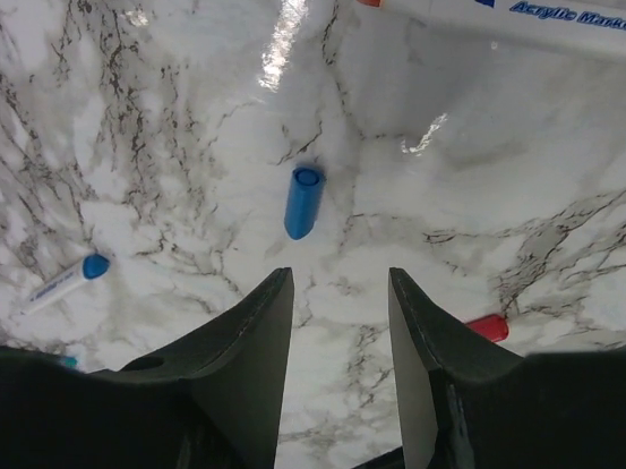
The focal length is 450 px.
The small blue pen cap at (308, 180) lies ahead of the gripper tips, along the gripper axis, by 0.04 m.
